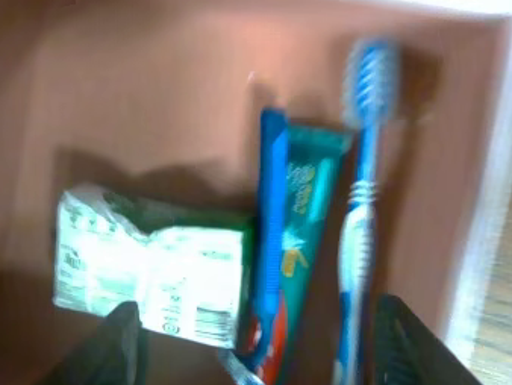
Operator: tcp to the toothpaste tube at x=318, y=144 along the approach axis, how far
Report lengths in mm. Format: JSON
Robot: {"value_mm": 123}
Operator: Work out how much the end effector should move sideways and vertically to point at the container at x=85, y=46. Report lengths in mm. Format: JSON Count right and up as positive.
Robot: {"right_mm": -76, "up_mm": 17}
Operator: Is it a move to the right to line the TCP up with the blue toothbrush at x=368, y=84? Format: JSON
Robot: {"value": true}
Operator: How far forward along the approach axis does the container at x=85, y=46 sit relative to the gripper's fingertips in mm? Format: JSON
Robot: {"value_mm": 167}
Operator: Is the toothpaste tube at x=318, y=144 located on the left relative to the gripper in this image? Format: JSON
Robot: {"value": false}
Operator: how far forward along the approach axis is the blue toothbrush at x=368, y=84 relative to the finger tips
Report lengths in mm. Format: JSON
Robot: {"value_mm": 122}
